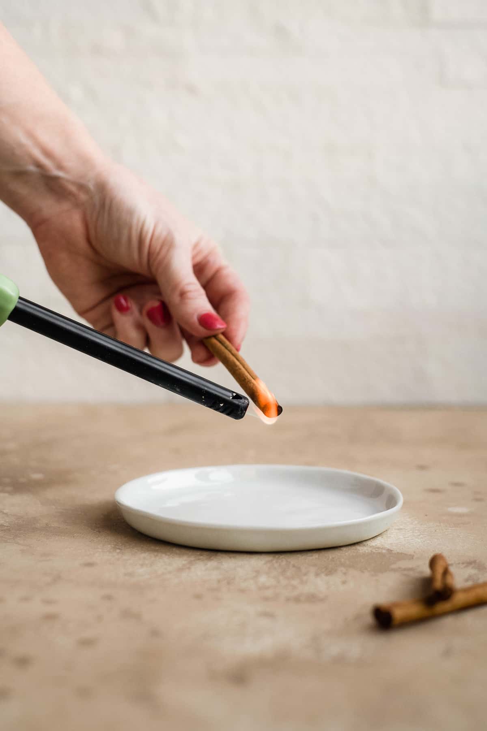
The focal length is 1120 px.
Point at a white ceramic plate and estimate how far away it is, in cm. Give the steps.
Pixel: (260, 508)
Edge pixels: (117, 504), (398, 508)
Size in the image = sqrt((398 - 117)**2 + (508 - 504)**2) = 281 px
Real size ~ 15.6 cm
Depth = focal length * real size / size in the image = 1120 * 15.6 / 281 = 62.2 cm
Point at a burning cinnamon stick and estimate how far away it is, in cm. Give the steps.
Pixel: (244, 375)
Edge pixels: (211, 336), (277, 416)
Size in the image = sqrt((277 - 211)**2 + (416 - 336)**2) = 104 px
Real size ~ 6.3 cm
Depth = focal length * real size / size in the image = 1120 * 6.3 / 104 = 67.8 cm
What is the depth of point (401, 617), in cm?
48.0
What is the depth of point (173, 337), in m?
0.841
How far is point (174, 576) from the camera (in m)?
0.536
